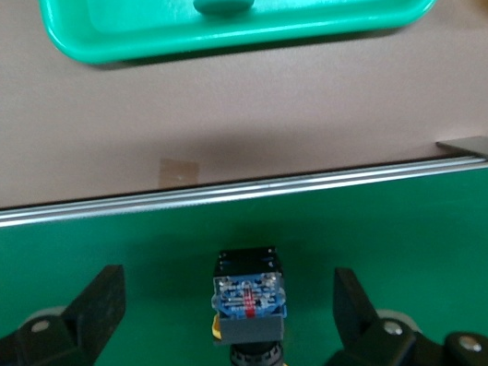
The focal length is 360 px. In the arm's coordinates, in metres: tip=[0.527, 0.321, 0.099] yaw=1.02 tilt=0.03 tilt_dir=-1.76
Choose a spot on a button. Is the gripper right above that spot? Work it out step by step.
Button: pixel (248, 299)
Going straight down, the gripper lands at: (233, 269)
Gap right in the image ≈ 0.007 m
Gap up in the image ≈ -0.012 m
Image right, in the arm's axes = (cos(yaw), sin(yaw)) = (cos(1.02), sin(1.02)) = (0.523, 0.852)
Image up, in the arm's axes = (-sin(yaw), cos(yaw)) = (-0.852, 0.523)
Move = gap right × image right + gap up × image up = 0.007 × (0.523, 0.852) + (-0.012) × (-0.852, 0.523) = (0.014, 0.000) m
Goal = tip + move = (0.527, 0.321) + (0.014, 0.000) = (0.541, 0.321) m
Distance to move = √(0.014² + 0.000²) = 0.014 m
Lined up (within 0.02 m)? 0.014 < 0.02, so yes
